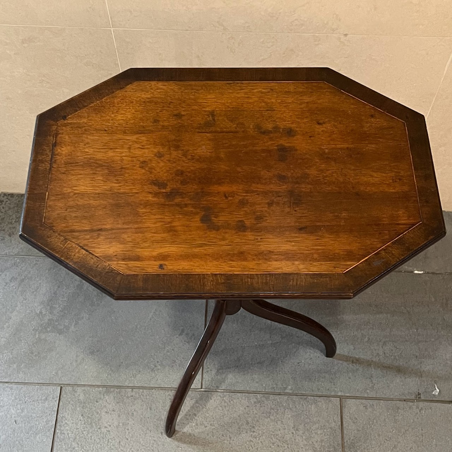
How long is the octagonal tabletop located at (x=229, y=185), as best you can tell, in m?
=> about 0.666 m
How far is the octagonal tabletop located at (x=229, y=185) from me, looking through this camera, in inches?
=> about 47.7 in
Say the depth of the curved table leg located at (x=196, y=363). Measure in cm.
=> about 145.7 cm
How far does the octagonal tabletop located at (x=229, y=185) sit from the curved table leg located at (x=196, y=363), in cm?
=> about 42.4 cm
